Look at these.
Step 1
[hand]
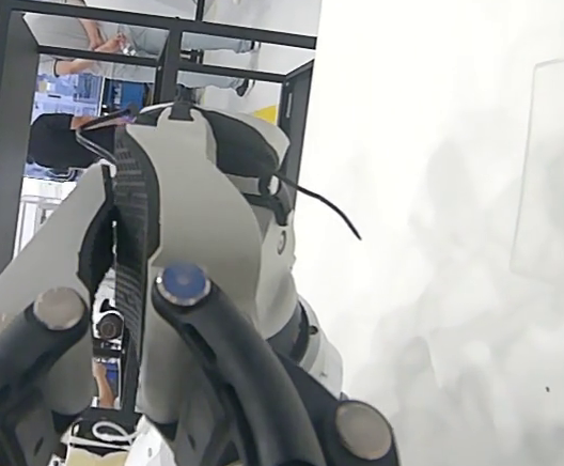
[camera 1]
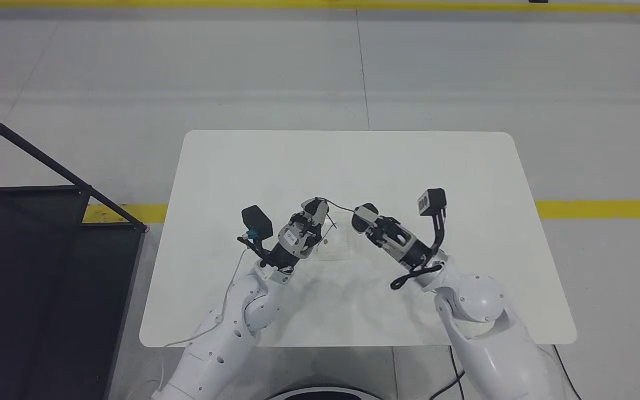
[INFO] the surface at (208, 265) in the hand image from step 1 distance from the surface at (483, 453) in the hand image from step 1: 335 mm
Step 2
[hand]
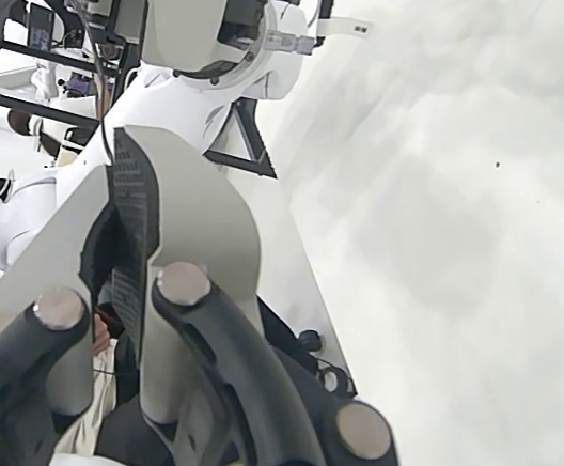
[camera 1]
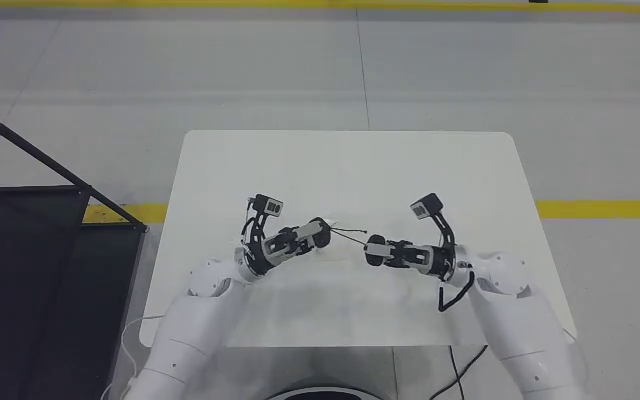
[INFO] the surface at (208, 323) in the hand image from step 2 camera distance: 81 mm
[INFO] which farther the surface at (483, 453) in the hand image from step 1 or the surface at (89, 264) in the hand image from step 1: the surface at (483, 453) in the hand image from step 1
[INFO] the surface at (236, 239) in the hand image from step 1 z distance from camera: 118 mm
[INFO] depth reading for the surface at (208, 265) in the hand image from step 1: 114 mm
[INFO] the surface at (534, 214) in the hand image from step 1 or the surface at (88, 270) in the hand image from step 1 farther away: the surface at (534, 214) in the hand image from step 1
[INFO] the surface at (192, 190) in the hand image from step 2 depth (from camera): 97 mm
